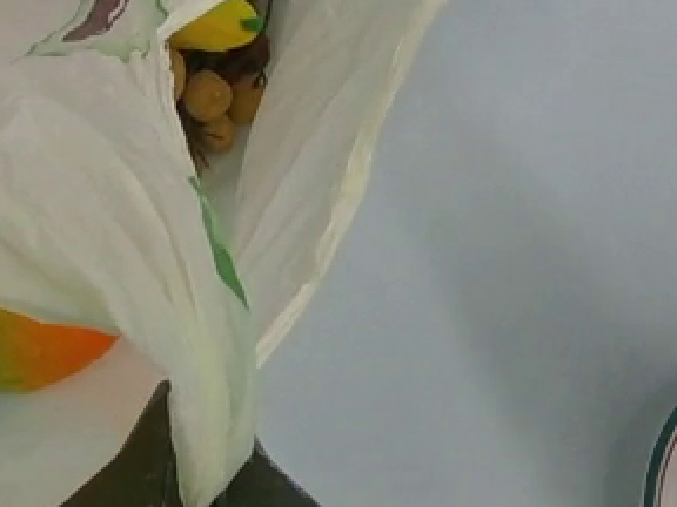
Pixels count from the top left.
estimated 3D distance, the spot at pixel (365, 266) to the spot at pixel (654, 376) = 138 millimetres
estimated 3D distance, the spot at pixel (445, 362) to the spot at pixel (487, 259) = 57 millimetres
estimated 3D distance, the spot at pixel (471, 3) to the spot at pixel (424, 177) = 115 millimetres
the spot at pixel (487, 259) depth from viewpoint = 453 millimetres
